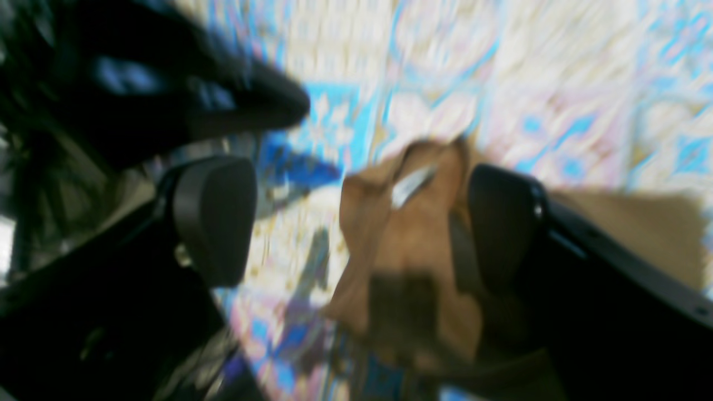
- Estimate the true distance between pixel (238, 301) and pixel (340, 53). Roughly is fine.
- Approximately 22 cm
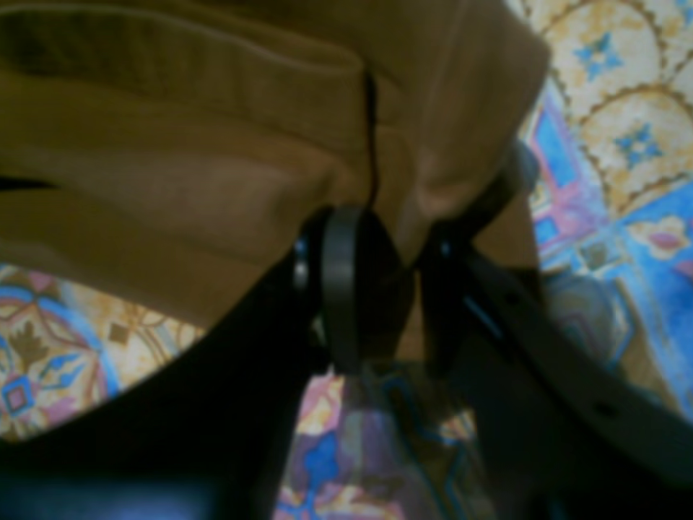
- Estimate the true distance between pixel (649, 354) and pixel (406, 274). Roughly is fine.
- Approximately 8 cm
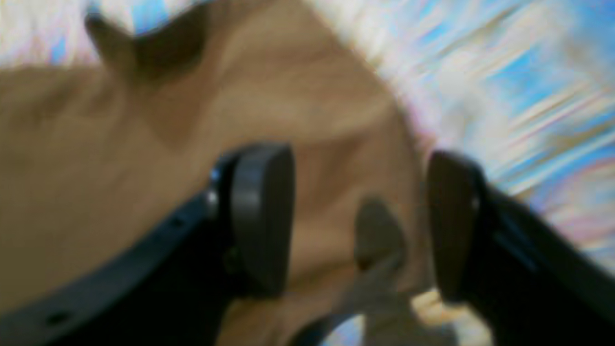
- Estimate the true distance between pixel (49, 23) and pixel (94, 120). Roughly is fine.
- Approximately 9 cm
